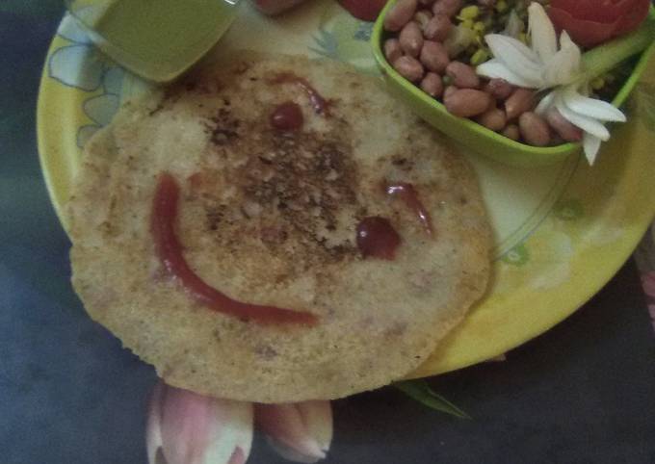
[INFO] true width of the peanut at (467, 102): 0.4 inches.
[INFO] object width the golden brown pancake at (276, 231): 5.9 inches.
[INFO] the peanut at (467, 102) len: 0.6 inches.
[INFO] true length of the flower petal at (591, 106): 0.9 inches.
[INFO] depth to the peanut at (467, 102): 15.1 inches.
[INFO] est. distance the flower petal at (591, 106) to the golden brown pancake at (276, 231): 4.6 inches.
